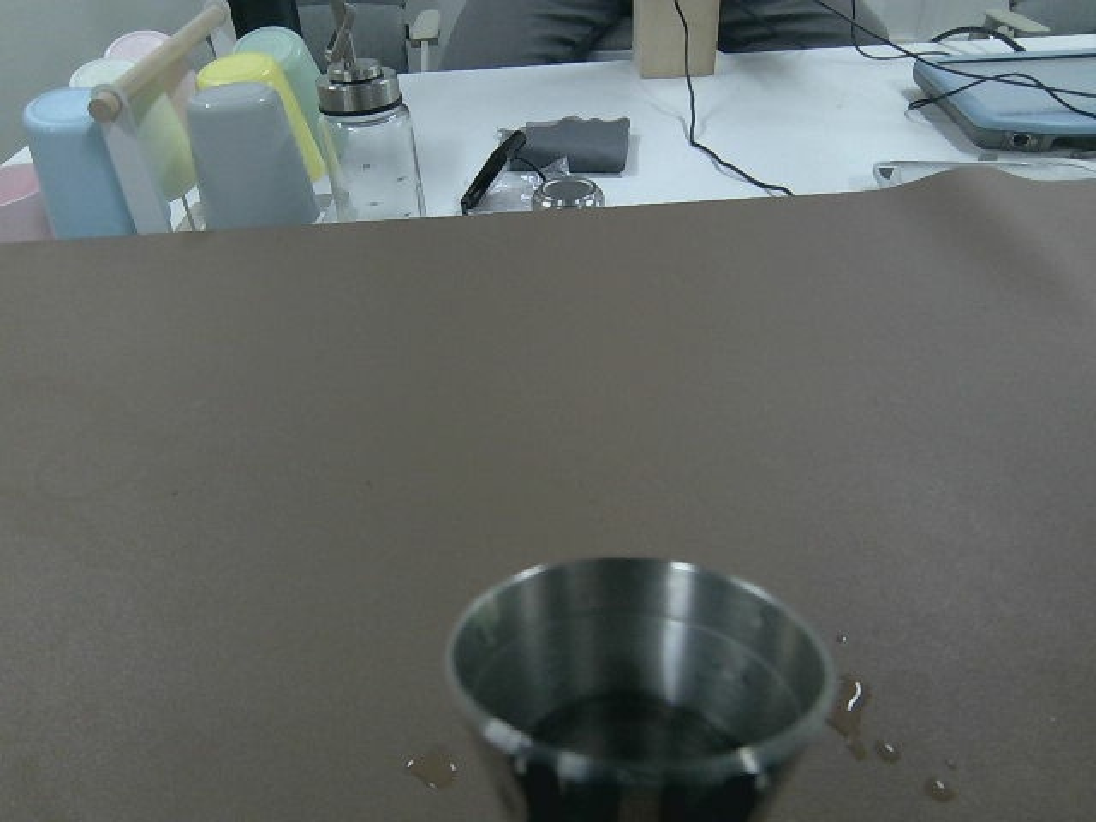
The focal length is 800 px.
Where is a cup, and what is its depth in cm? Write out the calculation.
Position in the image: (637, 687)
Edges: (456, 689), (836, 689)
Apparent size = 836 − 456 = 380 px
Physical size ≈ 10.4 cm
Depth = focal length × physical size ÷ apparent size = 800 × 10.4 ÷ 380 = 21.9 cm
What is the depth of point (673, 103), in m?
0.92
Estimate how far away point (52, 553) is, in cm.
27.1
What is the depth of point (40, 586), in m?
0.26
